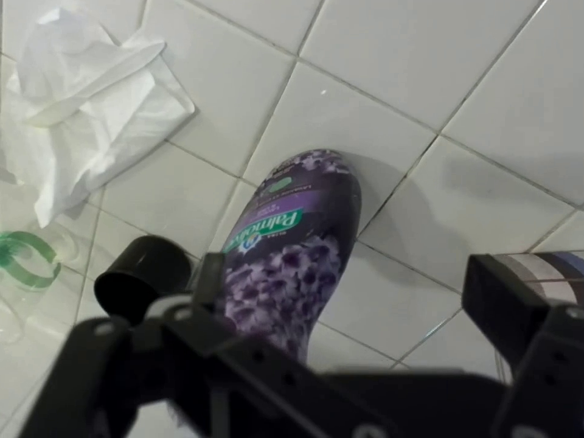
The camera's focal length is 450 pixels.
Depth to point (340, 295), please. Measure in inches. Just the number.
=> 16.9
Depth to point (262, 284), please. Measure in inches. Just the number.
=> 8.9
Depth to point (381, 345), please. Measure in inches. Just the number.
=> 17.9
